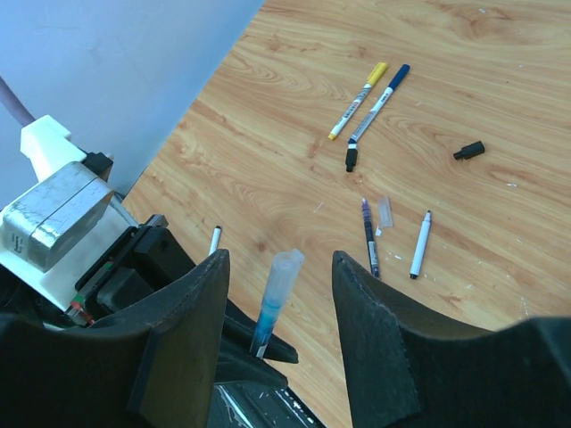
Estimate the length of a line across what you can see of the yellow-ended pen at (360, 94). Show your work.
Real size ≈ 13.9 cm
Opposite edges: (329, 137), (384, 63)
Apparent size = √((384 - 329)² + (137 - 63)²) = 92 px
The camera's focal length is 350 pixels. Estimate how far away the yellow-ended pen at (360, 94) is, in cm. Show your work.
Depth = focal length × real size / apparent size = 350 × 13.9 / 92 = 52.9 cm
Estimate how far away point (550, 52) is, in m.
0.425
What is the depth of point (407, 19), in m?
0.541
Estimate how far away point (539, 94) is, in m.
0.414
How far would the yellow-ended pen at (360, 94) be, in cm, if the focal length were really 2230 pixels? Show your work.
Depth = focal length × real size / apparent size = 2230 × 13.9 / 92 = 336.9 cm
